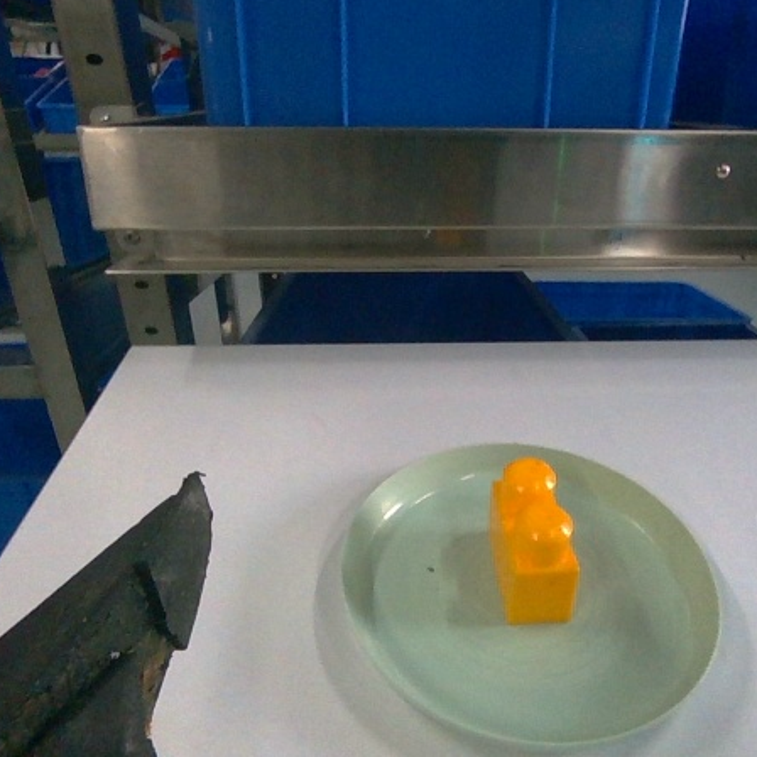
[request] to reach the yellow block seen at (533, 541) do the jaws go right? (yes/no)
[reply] Yes.
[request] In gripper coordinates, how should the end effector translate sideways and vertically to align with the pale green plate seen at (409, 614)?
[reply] Left: 1.3 centimetres / down: 19.5 centimetres.
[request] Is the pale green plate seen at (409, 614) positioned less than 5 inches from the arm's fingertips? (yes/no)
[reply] No.
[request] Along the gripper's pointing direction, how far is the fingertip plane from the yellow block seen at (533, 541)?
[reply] 14.3 centimetres.
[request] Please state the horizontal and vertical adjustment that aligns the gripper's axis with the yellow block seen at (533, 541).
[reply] Right: 4.1 centimetres / down: 14.8 centimetres.
